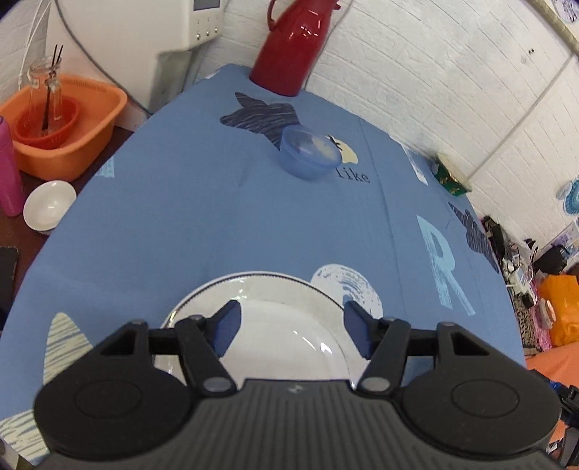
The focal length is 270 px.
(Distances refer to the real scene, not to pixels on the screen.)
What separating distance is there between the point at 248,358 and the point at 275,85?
0.60 m

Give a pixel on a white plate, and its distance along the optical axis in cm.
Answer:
(253,289), 22.0 cm

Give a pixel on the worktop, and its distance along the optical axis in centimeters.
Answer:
(180, 202), 28.2 centimeters

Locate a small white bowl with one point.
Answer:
[49,206]

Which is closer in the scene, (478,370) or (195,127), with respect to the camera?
(478,370)

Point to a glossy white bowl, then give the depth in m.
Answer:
(289, 336), 0.229 m

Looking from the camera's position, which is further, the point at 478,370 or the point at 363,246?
the point at 363,246

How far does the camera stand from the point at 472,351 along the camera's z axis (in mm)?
72

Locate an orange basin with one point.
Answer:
(72, 141)

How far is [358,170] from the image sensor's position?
512mm

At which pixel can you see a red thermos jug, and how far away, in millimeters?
(293, 47), 509 millimeters

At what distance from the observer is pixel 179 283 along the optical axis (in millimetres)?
230

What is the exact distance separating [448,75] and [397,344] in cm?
83.1

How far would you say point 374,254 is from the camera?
37.8 centimetres

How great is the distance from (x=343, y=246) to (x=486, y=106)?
750 millimetres

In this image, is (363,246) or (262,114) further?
(262,114)

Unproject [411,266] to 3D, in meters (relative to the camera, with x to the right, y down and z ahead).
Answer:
(0.178, 0.043, 0.403)

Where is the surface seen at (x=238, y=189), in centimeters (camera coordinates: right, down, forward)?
(-7.7, -6.3, 33.3)

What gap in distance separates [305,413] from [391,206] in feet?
1.57

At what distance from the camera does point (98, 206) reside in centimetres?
22.7

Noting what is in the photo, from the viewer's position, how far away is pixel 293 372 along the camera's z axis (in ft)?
0.71

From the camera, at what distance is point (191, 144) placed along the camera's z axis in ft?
1.13

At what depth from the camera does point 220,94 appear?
1.537 feet
